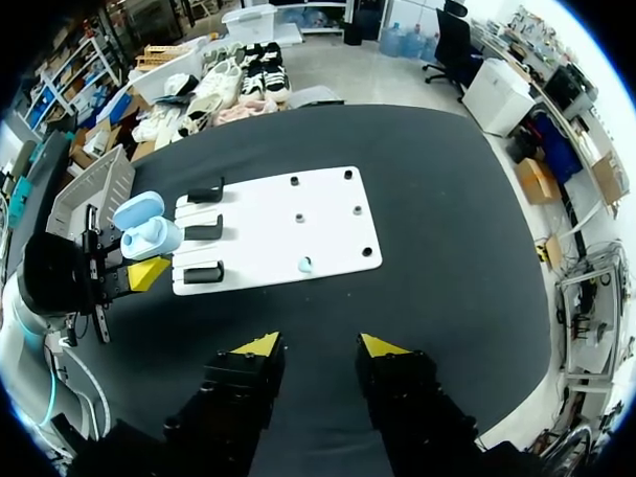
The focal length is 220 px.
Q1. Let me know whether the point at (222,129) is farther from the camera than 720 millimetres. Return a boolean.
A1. False

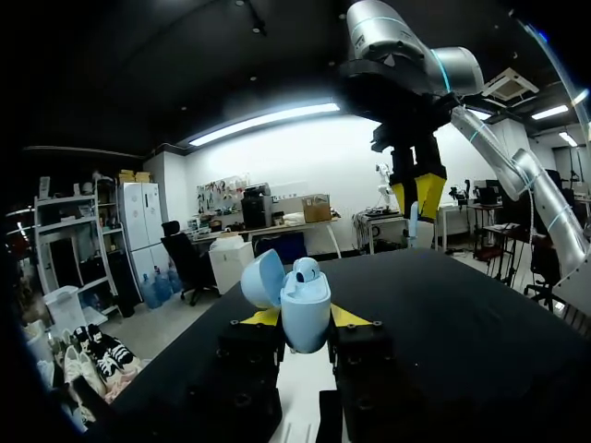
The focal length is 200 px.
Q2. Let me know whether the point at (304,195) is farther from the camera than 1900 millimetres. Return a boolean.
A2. True

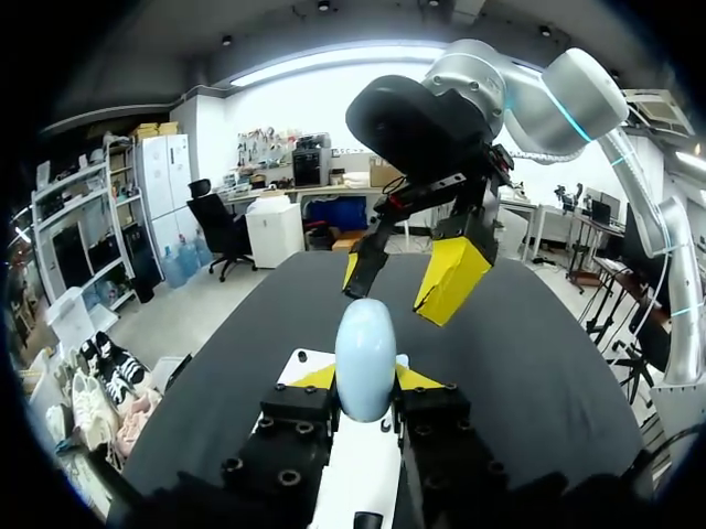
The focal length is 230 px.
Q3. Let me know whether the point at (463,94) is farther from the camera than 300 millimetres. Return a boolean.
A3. False

